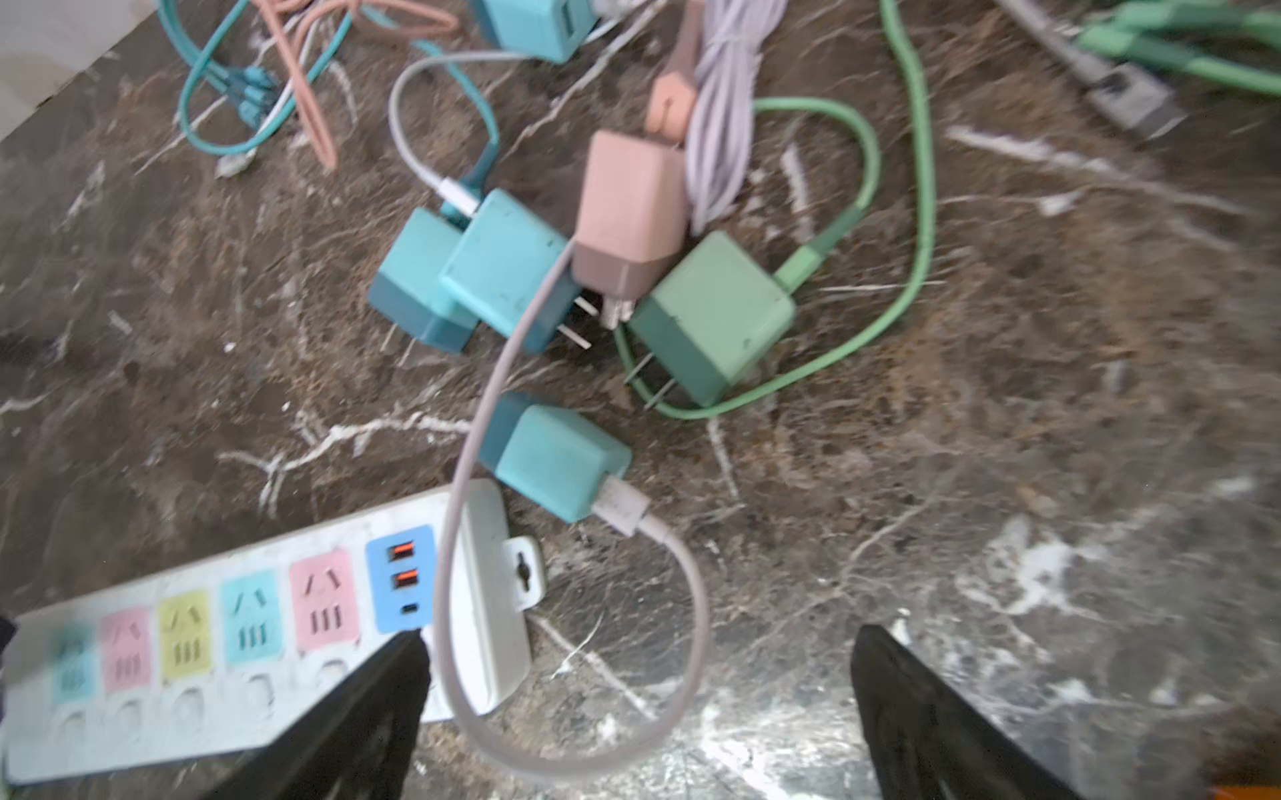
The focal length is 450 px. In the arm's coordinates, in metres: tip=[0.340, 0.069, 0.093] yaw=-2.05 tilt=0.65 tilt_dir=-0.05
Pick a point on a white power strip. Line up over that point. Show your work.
White power strip: at (180, 665)
Going straight down, the gripper lands at: (691, 571)
Offset right in the image ~ -0.234 m
Offset up in the image ~ -0.051 m
Image right, in the arm's axes = (cos(yaw), sin(yaw)) = (cos(-2.05), sin(-2.05)) = (-0.461, -0.887)
Image up, in the arm's axes = (-sin(yaw), cos(yaw)) = (0.887, -0.461)
Move = offset right * image right + offset up * image up = -0.234 * (-0.461, -0.887) + (-0.051) * (0.887, -0.461) = (0.063, 0.231) m
Target = tip + move = (0.340, 0.069) + (0.063, 0.231) = (0.403, 0.300) m
Distance to move = sqrt(0.063**2 + 0.231**2) = 0.239 m
Lined up before the move (within 0.02 m)? 0.239 >= 0.02, so no
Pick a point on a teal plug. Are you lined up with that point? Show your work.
Teal plug: at (549, 454)
Going straight down, the gripper lands at: (691, 571)
Offset right in the image ~ -0.044 m
Offset up in the image ~ 0.038 m
Image right, in the arm's axes = (cos(yaw), sin(yaw)) = (cos(-2.05), sin(-2.05)) = (-0.461, -0.887)
Image up, in the arm's axes = (-sin(yaw), cos(yaw)) = (0.887, -0.461)
Move = offset right * image right + offset up * image up = -0.044 * (-0.461, -0.887) + 0.038 * (0.887, -0.461) = (0.054, 0.022) m
Target = tip + move = (0.340, 0.069) + (0.054, 0.022) = (0.394, 0.091) m
Distance to move = sqrt(0.054**2 + 0.022**2) = 0.058 m
Lined up (within 0.02 m)? 0.058 >= 0.02, so no
